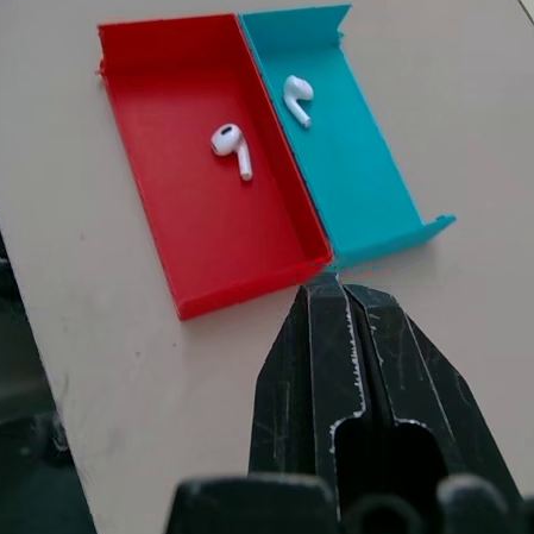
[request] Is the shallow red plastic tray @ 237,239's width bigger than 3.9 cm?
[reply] yes
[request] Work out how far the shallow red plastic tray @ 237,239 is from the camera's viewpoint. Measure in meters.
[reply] approximately 0.247 m
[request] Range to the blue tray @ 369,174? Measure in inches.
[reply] approximately 11.1 in
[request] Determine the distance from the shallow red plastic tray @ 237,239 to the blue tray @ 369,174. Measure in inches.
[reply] approximately 3.6 in
